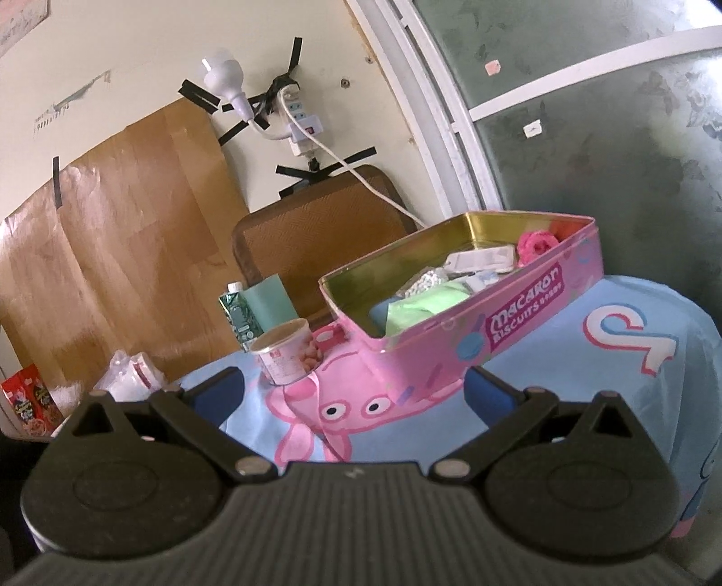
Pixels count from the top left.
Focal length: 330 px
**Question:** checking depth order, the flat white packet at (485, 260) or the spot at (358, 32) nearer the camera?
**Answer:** flat white packet at (485, 260)

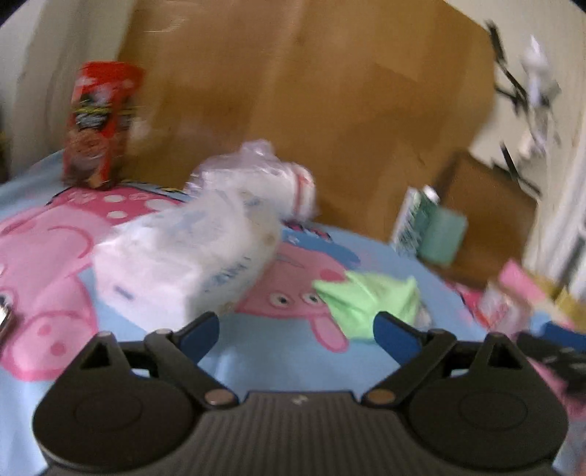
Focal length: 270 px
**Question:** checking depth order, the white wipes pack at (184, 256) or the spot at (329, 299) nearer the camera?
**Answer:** white wipes pack at (184, 256)

